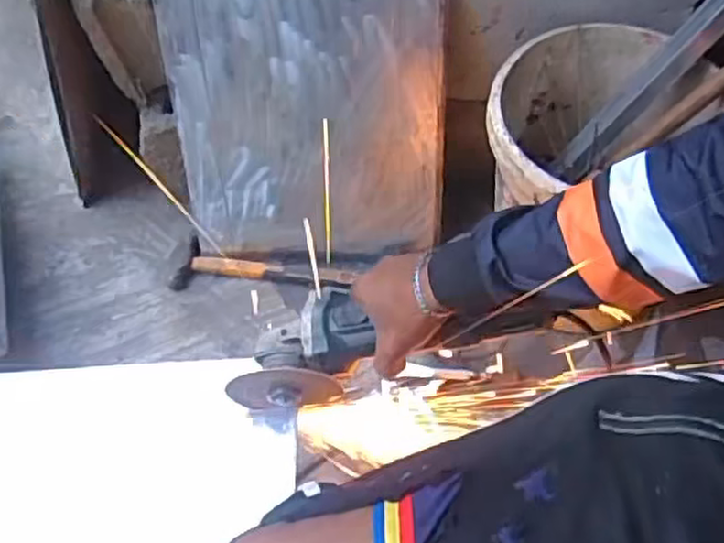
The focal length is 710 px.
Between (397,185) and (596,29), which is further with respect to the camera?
(397,185)

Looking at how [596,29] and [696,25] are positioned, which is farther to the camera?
[596,29]

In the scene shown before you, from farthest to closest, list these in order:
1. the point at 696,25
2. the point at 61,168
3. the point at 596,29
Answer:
the point at 61,168 > the point at 596,29 > the point at 696,25

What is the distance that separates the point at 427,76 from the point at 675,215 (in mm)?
550

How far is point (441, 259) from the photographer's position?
55.2 centimetres

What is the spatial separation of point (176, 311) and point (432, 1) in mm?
579

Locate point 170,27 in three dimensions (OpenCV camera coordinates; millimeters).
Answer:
(-241, -314, 914)

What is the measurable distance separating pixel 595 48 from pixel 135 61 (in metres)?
0.62

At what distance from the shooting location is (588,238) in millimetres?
454

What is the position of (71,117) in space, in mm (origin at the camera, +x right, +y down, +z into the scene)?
(-418, -227, 1071)

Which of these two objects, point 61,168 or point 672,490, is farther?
point 61,168

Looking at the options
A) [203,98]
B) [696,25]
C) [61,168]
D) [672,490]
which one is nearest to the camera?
[672,490]

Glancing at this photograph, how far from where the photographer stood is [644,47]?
86.9 cm

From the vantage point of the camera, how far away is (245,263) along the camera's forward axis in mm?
1093

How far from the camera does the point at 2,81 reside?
1399 mm

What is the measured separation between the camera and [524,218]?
1.647ft

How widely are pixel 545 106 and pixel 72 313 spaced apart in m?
0.74

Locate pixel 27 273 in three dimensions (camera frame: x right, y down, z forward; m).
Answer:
(-0.488, -0.002, 1.113)

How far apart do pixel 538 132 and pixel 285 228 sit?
1.324 feet

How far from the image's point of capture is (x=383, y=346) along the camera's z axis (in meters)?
0.59

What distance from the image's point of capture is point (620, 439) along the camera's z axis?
16.18 inches

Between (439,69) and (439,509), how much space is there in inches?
24.84

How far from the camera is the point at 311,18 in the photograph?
866 mm
